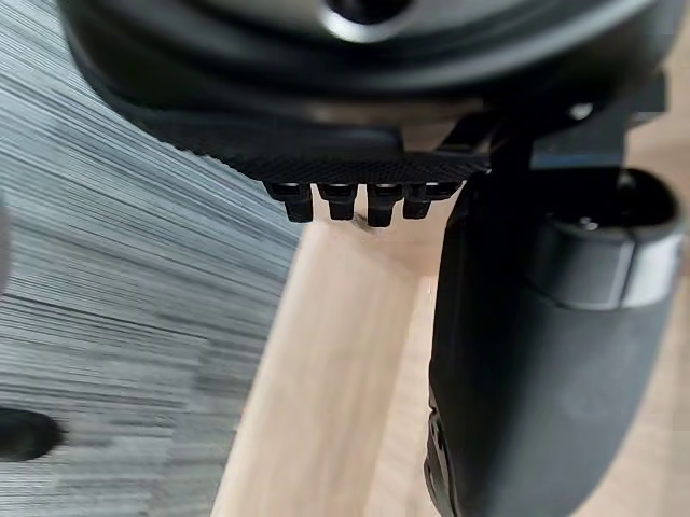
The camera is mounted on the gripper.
Input: quick q: point (340, 155) under 0.03 m from the cam? Format: JSON
Output: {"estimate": false}
Input: quick q: point (154, 240) under 0.3 m from the cam? Format: JSON
Output: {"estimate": false}
Input: quick q: point (358, 162) under 0.049 m from the cam? Format: JSON
Output: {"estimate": false}
Input: quick q: point (127, 288) under 1 m from the cam? Format: JSON
Output: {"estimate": true}
Input: quick q: point (581, 41) under 0.07 m from the cam? Format: JSON
Output: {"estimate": true}
Input: quick q: point (439, 492) under 0.2 m from the cam? Format: JSON
Output: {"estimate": true}
Input: I'd like to know the distance between point (581, 41) and point (358, 162). In m, please. Roughly is fine. Format: JSON
Output: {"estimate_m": 0.04}
Input: How far is point (439, 492) from point (340, 155) (m)? Roughly is fine. Format: JSON
Output: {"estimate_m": 0.08}
